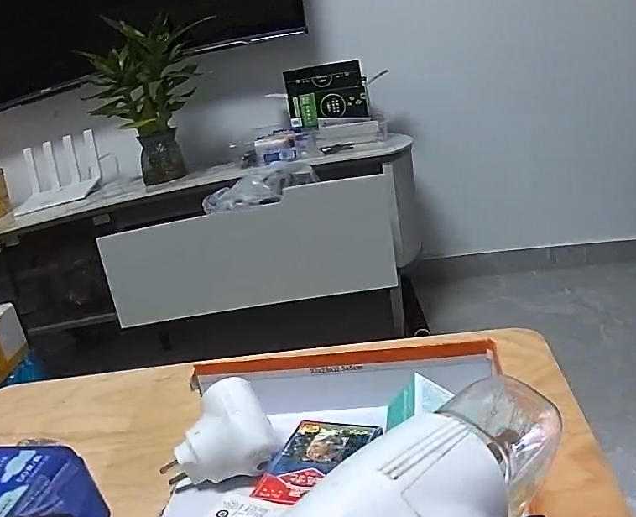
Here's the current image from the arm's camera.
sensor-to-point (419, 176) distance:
166 cm
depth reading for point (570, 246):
167 cm
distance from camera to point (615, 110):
152 cm
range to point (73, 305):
148 cm
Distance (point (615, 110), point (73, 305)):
149 cm
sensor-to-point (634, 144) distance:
155 cm
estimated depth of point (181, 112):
163 cm
